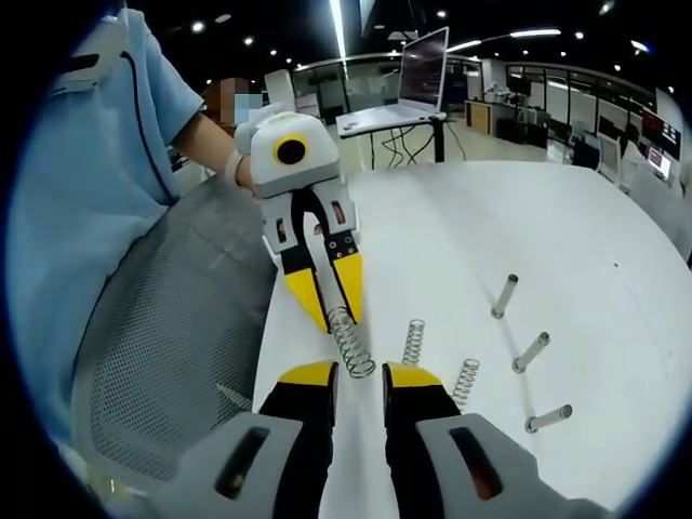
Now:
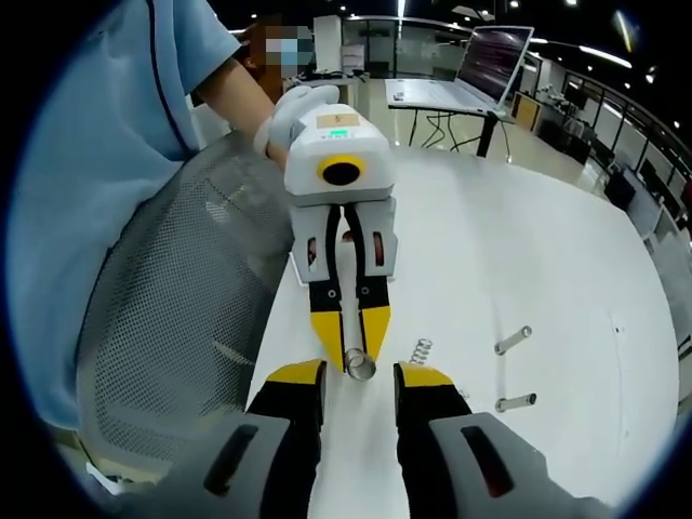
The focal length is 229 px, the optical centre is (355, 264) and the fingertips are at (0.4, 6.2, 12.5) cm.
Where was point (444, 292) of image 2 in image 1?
[425, 277]
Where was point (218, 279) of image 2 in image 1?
[211, 316]
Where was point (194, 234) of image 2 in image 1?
[184, 271]
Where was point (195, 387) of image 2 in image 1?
[193, 418]
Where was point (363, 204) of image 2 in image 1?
[318, 185]
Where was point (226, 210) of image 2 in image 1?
[212, 253]
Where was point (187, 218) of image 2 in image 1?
[177, 256]
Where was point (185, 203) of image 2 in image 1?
[174, 242]
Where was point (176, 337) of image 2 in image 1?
[173, 365]
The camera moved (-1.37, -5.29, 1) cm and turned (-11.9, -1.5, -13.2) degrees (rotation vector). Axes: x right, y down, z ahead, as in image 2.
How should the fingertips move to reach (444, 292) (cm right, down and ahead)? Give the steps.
Match in image 1: (425, 277)
Lens distortion: small
With the camera's turn undone = (425, 277) rotated by (11.9, 1.5, 13.2) degrees = (432, 246)
Disparity in y = 246 − 292 = -46 px
Pixels from centre = 246 − 264 = -18 px
Depth = (focal length × move down − pixels from centre × move ahead) ÷ disparity = (229 × (-5.29) − (-18) × 1) ÷ (-46) = (-1211.41 − (-18)) ÷ (-46) = -1193.41 ÷ (-46) = 25.9 cm
Right of the camera ≈ 10.8 cm
Down from the camera ≈ 3.4 cm
Offset = (right, down, depth) − fingertips = (10.8, 3.4, 25.9) − (0.4, 6.2, 12.5) = (10.4, -2.8, 13.4) cm
Between the fingers? no
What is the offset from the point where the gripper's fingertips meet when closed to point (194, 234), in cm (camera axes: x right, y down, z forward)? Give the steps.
Match in image 1: (184, 271)
Lens distortion: large, but it has little effect on this depth
With the camera's turn undone = (184, 271) rotated by (11.9, 1.5, 13.2) degrees = (196, 184)
Disparity in y = 184 − 234 = -50 px
Pixels from centre = 184 − 264 = -80 px
Depth = (focal length × move down − pixels from centre × move ahead) ÷ disparity = (229 × (-5.29) − (-80) × 1) ÷ (-50) = (-1211.41 − (-80)) ÷ (-50) = -1131.41 ÷ (-50) = 22.6 cm
Right of the camera ≈ -19.5 cm
Down from the camera ≈ -3.6 cm
Offset = (right, down, depth) − fingertips = (-19.5, -3.6, 22.6) − (0.4, 6.2, 12.5) = (-19.9, -9.8, 10.1) cm
Between the fingers? no
